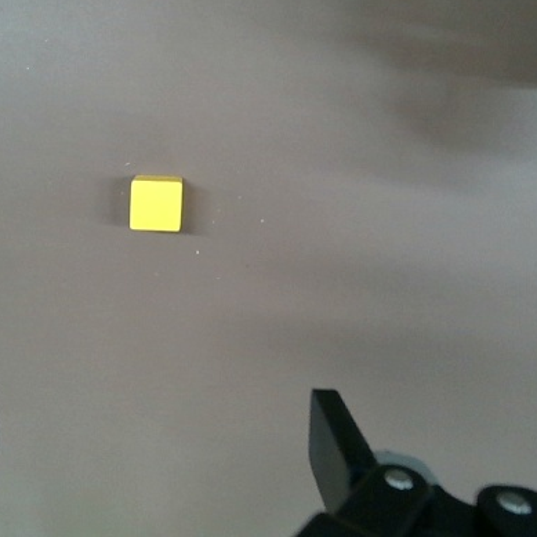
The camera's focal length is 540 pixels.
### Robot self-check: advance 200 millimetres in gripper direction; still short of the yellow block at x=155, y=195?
yes

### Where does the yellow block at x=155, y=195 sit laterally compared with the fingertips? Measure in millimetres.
left 24 millimetres

